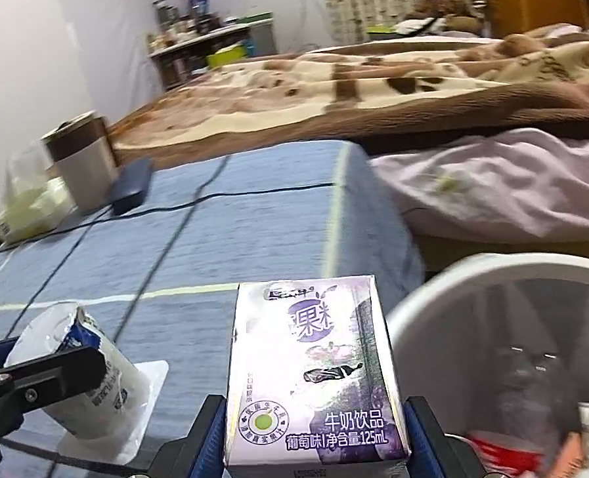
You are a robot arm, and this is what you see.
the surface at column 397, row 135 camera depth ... 59.1 centimetres
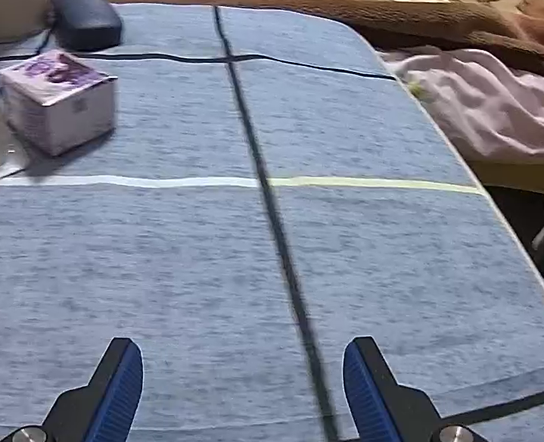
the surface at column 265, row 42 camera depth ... 41.5 centimetres
